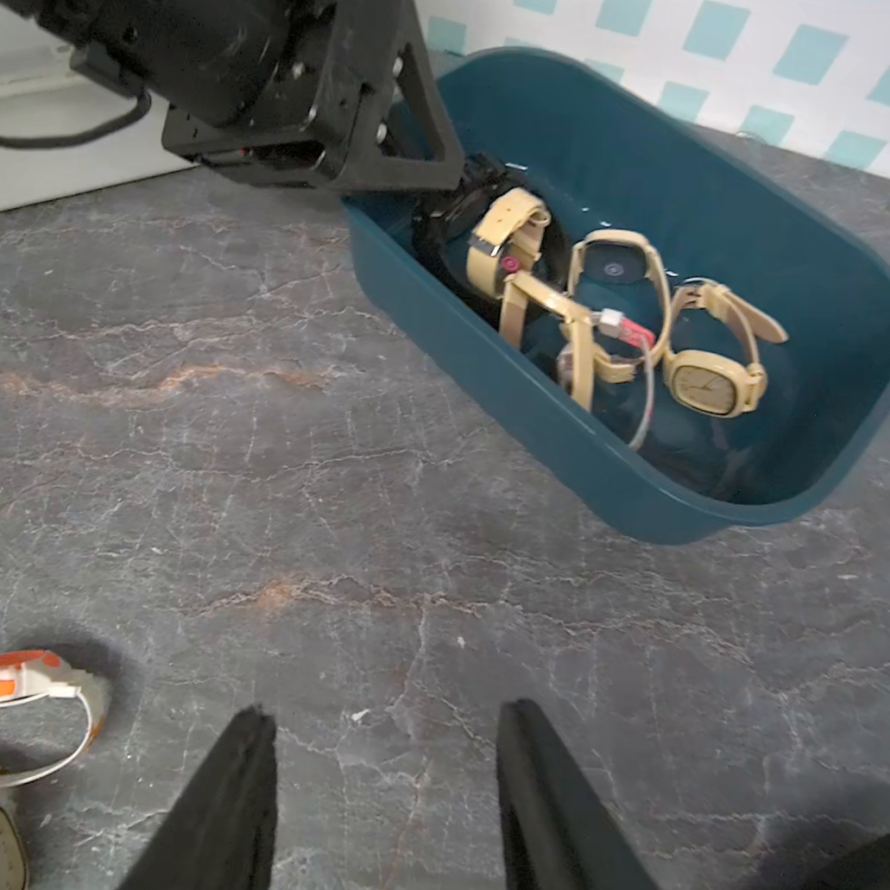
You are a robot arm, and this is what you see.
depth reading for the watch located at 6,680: 19 cm
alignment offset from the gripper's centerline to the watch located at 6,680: 13 cm to the left and 7 cm down
